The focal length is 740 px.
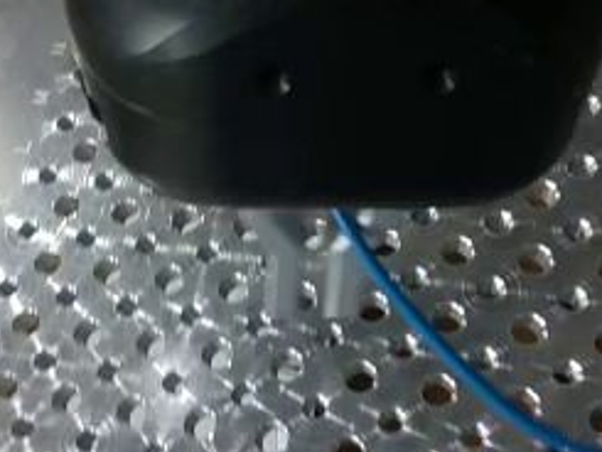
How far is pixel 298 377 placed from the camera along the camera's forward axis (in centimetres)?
20.3

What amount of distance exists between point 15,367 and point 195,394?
0.06 metres

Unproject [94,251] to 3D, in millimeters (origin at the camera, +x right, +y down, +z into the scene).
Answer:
(-64, 8, 228)

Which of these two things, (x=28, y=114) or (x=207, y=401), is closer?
(x=207, y=401)

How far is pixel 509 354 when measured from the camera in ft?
0.65

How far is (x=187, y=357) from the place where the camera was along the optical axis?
21.0cm

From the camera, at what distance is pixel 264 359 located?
0.21 m

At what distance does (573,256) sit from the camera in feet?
0.68

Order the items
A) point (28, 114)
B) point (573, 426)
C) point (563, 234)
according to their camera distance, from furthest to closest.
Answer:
point (28, 114)
point (563, 234)
point (573, 426)

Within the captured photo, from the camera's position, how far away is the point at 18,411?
20.9cm

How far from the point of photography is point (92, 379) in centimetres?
21.0

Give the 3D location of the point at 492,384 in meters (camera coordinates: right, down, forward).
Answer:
(0.049, 0.041, 0.195)

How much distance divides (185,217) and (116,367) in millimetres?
50

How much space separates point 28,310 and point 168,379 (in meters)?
0.05

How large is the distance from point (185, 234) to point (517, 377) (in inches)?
4.04

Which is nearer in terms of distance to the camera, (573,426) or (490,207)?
(573,426)

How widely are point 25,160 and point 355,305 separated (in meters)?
0.12

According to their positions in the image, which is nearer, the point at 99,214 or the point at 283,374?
the point at 283,374

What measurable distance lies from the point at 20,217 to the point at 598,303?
0.17 metres

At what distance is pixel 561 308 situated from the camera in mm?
200

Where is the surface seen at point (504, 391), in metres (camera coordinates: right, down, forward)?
(0.052, 0.043, 0.194)

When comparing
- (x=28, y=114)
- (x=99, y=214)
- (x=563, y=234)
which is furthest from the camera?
(x=28, y=114)

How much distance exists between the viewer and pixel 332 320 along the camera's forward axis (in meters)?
0.21
